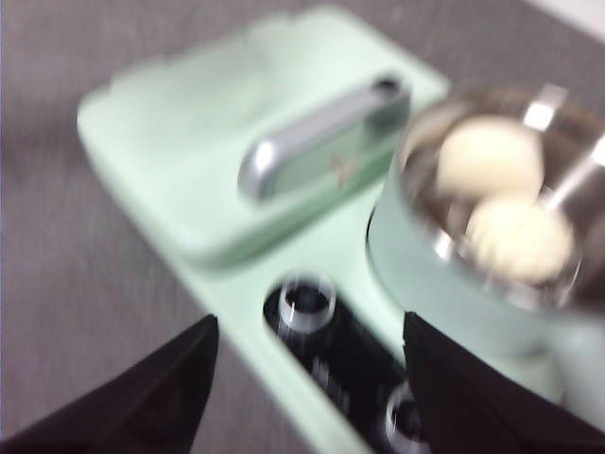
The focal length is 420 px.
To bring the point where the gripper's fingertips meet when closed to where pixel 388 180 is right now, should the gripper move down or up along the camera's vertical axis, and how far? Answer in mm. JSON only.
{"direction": "up", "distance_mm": 55}

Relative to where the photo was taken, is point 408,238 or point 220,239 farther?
point 220,239

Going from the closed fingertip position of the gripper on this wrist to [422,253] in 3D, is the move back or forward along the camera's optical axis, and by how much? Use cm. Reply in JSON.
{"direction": "forward", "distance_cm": 9.2}

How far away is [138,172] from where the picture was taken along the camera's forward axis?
268 mm

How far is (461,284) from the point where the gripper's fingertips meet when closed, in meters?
0.107

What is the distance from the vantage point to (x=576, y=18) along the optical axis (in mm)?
587

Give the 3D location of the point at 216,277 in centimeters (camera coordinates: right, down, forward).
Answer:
(-5.9, 3.3, 26.8)

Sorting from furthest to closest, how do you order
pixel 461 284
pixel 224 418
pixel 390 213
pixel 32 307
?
1. pixel 32 307
2. pixel 224 418
3. pixel 390 213
4. pixel 461 284

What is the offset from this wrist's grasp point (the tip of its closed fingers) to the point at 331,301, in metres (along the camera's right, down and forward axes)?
(0.011, 0.014, 0.123)

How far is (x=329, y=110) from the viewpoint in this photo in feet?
0.852

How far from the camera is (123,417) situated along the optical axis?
7.3 cm

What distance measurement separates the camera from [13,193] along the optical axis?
35.2 cm

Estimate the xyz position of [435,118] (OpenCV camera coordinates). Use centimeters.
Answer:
(7.6, -6.5, 25.9)

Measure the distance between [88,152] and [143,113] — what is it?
50 millimetres

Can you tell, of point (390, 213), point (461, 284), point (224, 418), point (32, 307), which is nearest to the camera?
point (461, 284)

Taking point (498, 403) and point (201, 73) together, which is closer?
point (498, 403)

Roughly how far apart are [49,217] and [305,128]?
0.232 m

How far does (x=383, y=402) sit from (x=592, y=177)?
0.186 m

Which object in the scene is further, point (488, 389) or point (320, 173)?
point (320, 173)

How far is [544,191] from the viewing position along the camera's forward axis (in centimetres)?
28.1

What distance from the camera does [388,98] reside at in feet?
0.897

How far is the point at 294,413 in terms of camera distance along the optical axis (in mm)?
235

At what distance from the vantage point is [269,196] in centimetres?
25.9

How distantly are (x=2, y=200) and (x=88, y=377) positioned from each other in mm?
172

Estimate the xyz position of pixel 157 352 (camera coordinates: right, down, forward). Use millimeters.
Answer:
(-35, 29, 98)

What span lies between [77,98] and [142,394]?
0.418 meters

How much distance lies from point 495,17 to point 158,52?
436mm
